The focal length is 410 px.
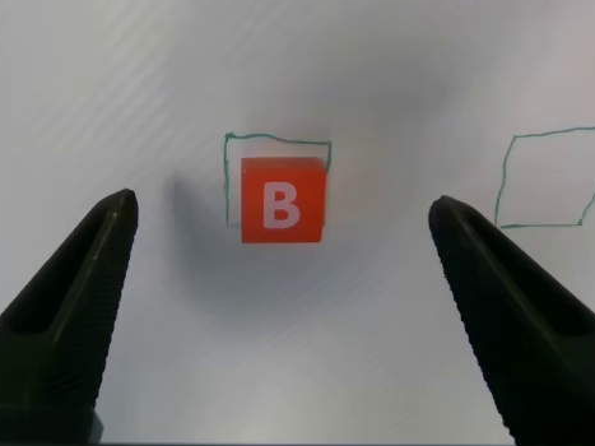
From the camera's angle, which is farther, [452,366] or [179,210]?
[452,366]

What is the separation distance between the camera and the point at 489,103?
0.526ft

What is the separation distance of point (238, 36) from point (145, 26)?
31 mm

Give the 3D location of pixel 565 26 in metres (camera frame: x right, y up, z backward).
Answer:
(0.092, 0.068, -0.153)

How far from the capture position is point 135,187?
15.3 cm

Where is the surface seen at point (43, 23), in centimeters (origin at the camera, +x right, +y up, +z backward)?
(-8.4, 6.7, -12.7)

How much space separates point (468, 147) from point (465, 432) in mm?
155

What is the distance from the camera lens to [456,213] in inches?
4.61

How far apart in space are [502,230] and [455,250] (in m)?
0.08

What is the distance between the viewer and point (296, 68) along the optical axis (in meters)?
0.14

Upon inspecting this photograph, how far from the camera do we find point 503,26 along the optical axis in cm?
15.0

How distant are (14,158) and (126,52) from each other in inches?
2.31

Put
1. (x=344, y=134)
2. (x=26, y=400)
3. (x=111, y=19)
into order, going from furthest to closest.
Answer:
(x=344, y=134)
(x=111, y=19)
(x=26, y=400)

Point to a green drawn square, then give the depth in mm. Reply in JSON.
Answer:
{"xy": [277, 147], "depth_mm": 155}

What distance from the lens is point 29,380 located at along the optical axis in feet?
0.20

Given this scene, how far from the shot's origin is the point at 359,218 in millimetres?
171

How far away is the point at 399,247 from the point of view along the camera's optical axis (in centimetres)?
17.9

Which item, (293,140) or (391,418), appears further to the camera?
(391,418)
